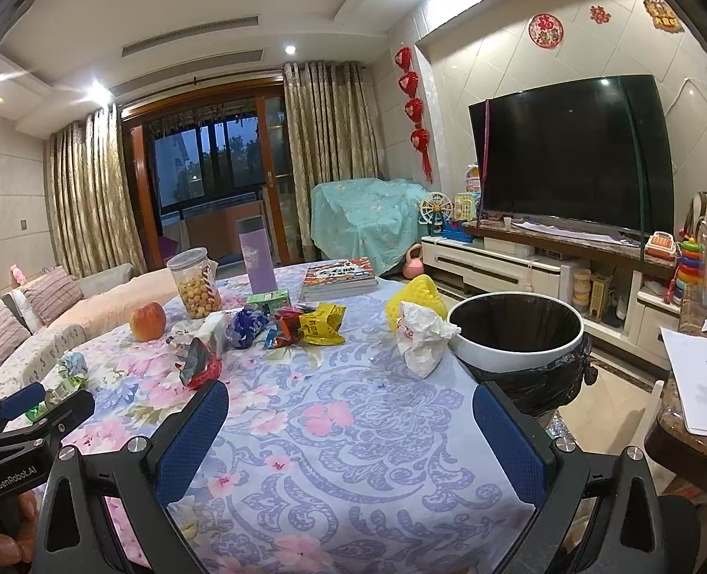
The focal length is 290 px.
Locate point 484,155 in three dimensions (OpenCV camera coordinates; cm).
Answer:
(74.9, -75.6, 144.2)

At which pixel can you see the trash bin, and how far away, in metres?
(516, 339), 0.441 metres

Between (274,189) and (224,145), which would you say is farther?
(224,145)

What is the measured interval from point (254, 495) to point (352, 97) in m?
3.30

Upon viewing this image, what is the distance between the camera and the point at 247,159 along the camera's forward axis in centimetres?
373.7

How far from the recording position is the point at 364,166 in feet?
9.60

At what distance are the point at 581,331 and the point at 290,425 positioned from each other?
1.166 ft

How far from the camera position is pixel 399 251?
2141 mm

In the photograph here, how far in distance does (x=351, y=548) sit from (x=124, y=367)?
49.5 centimetres

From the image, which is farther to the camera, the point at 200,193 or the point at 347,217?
the point at 200,193

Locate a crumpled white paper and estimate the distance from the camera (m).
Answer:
[421, 334], 0.303 m

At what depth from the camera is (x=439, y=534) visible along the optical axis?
0.14m

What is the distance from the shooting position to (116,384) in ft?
1.17

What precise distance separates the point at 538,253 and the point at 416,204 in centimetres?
103.6

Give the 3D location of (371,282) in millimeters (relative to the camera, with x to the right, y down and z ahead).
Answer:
(38, -10, 616)

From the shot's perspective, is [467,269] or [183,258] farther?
[467,269]

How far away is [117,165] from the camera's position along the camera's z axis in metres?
1.93

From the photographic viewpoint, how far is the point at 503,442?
7.8 cm

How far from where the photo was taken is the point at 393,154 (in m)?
2.80
